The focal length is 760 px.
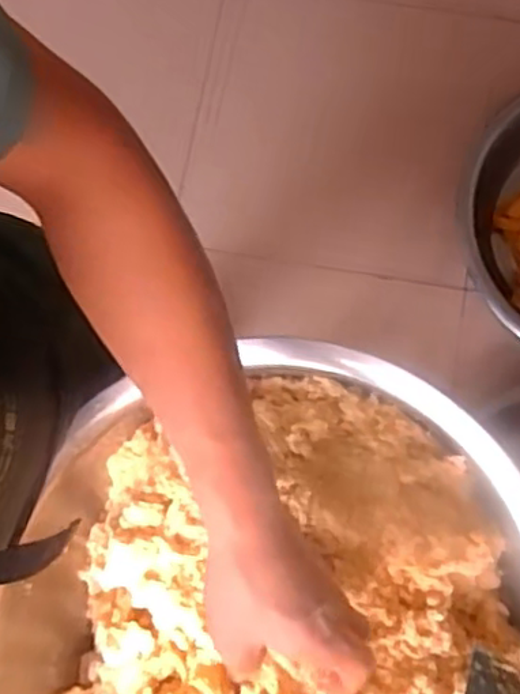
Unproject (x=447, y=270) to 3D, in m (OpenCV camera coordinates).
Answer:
(0.380, -0.158, 1.500)

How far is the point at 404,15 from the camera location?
4.926 ft

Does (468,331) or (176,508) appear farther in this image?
(468,331)

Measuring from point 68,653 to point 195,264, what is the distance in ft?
1.454

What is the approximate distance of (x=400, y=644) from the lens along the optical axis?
0.606 meters

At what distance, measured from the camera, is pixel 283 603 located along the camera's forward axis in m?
0.462

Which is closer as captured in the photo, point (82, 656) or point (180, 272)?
point (180, 272)

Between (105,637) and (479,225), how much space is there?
1.060 meters

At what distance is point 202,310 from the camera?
17.69 inches

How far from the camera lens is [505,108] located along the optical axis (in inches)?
54.09

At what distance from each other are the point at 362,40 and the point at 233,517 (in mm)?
1363

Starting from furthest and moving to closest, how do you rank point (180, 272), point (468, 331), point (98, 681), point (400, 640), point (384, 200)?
point (384, 200), point (468, 331), point (98, 681), point (400, 640), point (180, 272)

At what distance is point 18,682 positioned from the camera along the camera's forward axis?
0.740 m

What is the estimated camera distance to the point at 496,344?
130.4 centimetres

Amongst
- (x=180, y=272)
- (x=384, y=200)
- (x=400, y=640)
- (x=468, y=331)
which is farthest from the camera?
(x=384, y=200)

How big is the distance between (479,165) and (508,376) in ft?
1.428

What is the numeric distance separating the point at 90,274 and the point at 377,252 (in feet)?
3.883

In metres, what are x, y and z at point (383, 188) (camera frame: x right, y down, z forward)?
(0.268, -0.346, 1.601)

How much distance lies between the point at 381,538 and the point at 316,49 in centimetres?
129.7

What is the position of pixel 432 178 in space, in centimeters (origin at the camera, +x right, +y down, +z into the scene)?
(35.7, -35.0, 151.4)

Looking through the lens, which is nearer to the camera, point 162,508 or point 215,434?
point 215,434

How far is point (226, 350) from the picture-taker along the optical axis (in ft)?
1.496

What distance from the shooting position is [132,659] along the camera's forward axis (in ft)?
2.156
